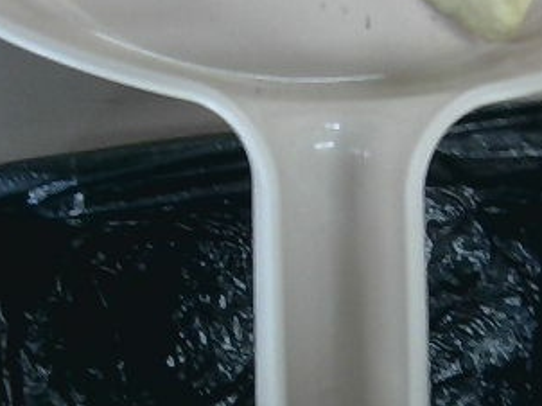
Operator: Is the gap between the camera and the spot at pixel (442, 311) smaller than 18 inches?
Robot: Yes
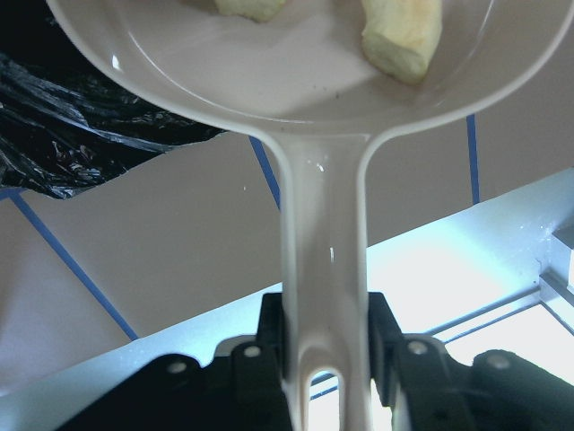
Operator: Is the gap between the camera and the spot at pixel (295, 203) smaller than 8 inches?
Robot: Yes
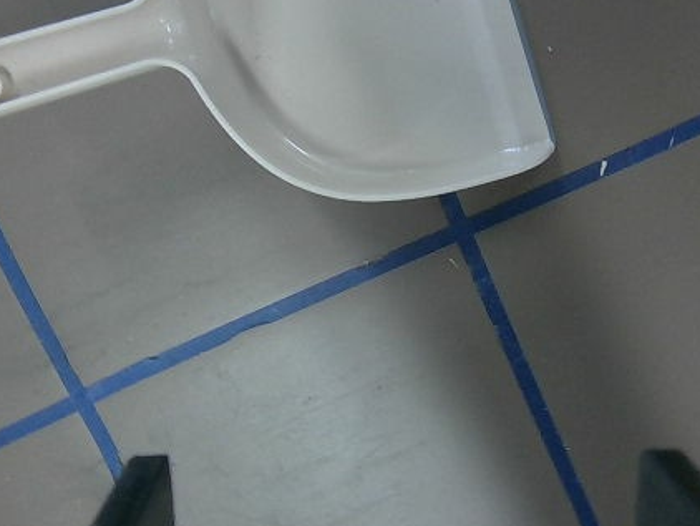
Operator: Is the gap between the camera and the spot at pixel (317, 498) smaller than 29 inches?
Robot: Yes
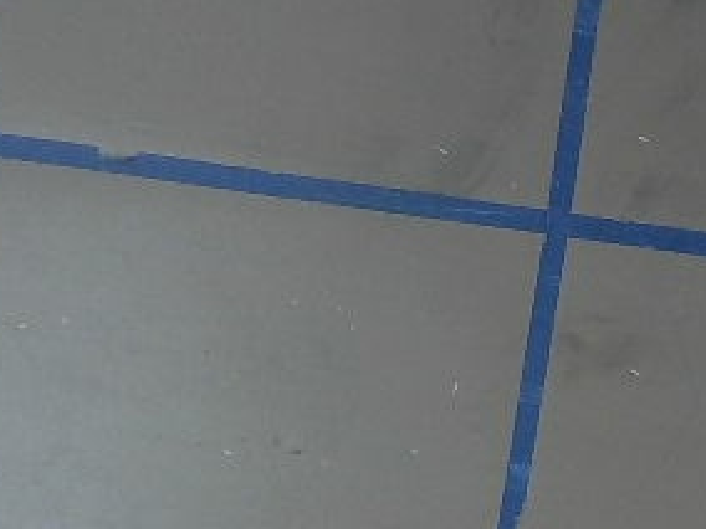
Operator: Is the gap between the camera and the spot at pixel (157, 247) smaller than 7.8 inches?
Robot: No
